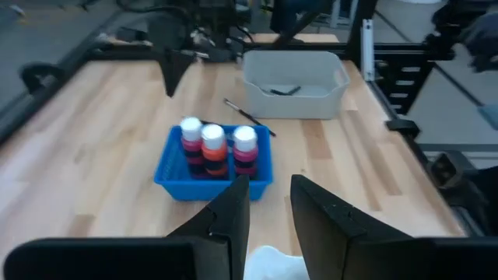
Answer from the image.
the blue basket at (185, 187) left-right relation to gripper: left
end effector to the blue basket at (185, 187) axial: 8 in
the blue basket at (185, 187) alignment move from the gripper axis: left: 4 in / down: 4 in
